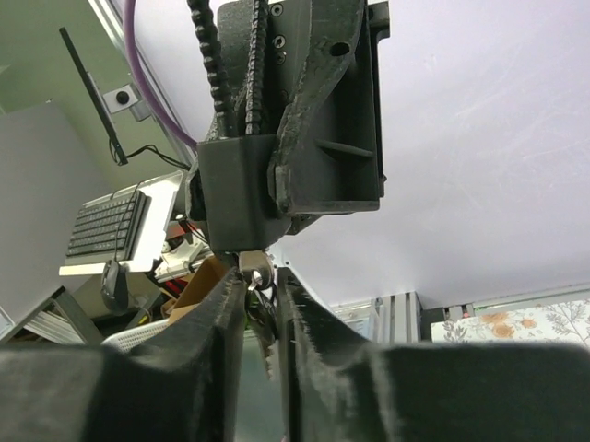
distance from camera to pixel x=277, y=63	18.4 centimeters.
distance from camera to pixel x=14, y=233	191.0 centimeters.
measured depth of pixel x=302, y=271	85.6 centimeters.
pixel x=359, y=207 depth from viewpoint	16.5 centimeters.
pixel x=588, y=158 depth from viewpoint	63.1 centimeters.
